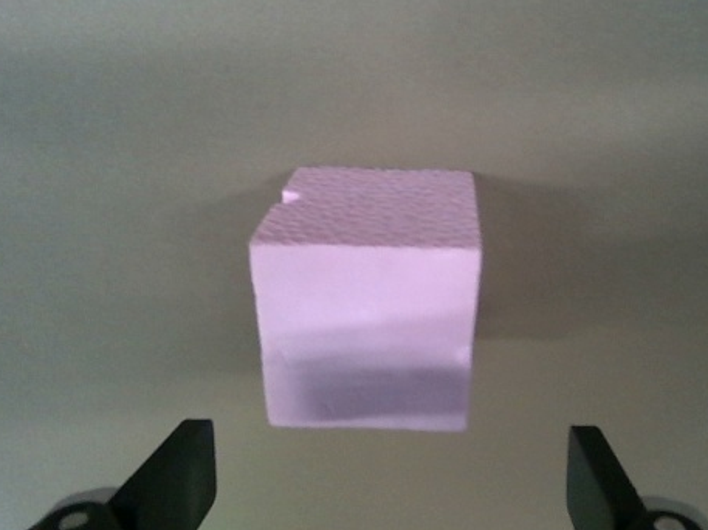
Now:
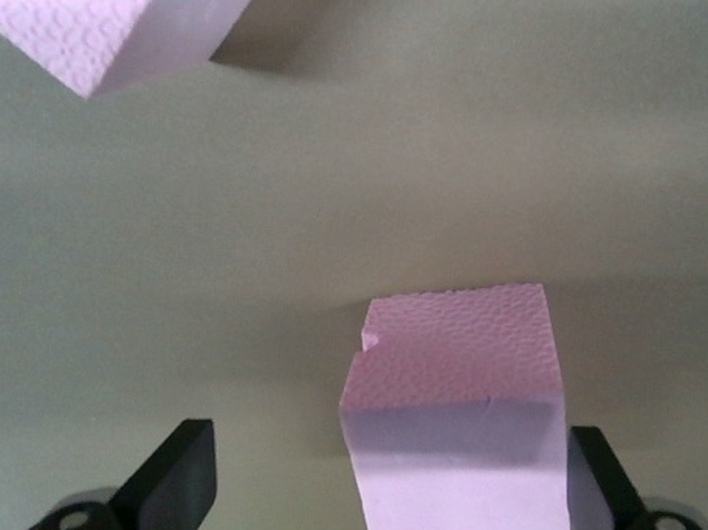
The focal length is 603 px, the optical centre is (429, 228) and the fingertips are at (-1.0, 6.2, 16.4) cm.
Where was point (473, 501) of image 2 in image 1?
[376, 357]
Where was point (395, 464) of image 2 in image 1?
[301, 310]
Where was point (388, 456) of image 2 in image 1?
[294, 300]
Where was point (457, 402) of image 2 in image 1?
[374, 251]
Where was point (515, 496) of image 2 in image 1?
[418, 356]
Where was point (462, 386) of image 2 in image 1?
[381, 239]
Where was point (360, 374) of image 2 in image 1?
[277, 219]
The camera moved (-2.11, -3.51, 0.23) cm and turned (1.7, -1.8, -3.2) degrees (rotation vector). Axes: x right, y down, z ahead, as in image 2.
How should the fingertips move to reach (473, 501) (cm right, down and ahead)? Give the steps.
Match in image 1: (376, 357)
Lens distortion: small
With the camera's turn undone = (376, 357) rotated by (-1.7, 1.8, 3.2) degrees = (387, 373)
Disparity in y = 373 − 501 = -128 px
Pixels from centre = 373 − 228 = 145 px
Depth = (focal length × move down − pixels from centre × move ahead) ÷ disparity = (603 × (-3.51) − 145 × 0.23) ÷ (-128) = (-2116.53 − 33.35) ÷ (-128) = -2149.88 ÷ (-128) = 16.8 cm
Right of the camera = (x − centre x) × depth ÷ focal length = (473 − 429) × 16.8 ÷ 603 = 1.2 cm
Down from the camera = (y − centre y) × depth ÷ focal length = (501 − 228) × 16.8 ÷ 603 = 7.6 cm
From the fingertips = (right, down, depth) − fingertips = (1.2, 7.6, 16.8) − (-1.0, 6.2, 16.4) = (2.2, 1.4, 0.4) cm
Between the fingers? maybe
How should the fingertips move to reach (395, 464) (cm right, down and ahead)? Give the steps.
Match in image 1: (301, 310)
Lens distortion: small
With the camera's turn undone = (301, 310) rotated by (-1.7, 1.8, 3.2) degrees = (315, 321)
Disparity in y = 321 − 464 = -143 px
Pixels from centre = 321 − 228 = 93 px
Depth = (focal length × move down − pixels from centre × move ahead) ÷ disparity = (603 × (-3.51) − 93 × 0.23) ÷ (-143) = (-2116.53 − 21.39) ÷ (-143) = -2137.92 ÷ (-143) = 15.0 cm
Right of the camera = (x − centre x) × depth ÷ focal length = (395 − 429) × 15.0 ÷ 603 = -0.8 cm
Down from the camera = (y − centre y) × depth ÷ focal length = (464 − 228) × 15.0 ÷ 603 = 5.9 cm
From the fingertips = (right, down, depth) − fingertips = (-0.8, 5.9, 15.0) − (-1.0, 6.2, 16.4) = (0.2, -0.3, -1.4) cm
Between the fingers? yes
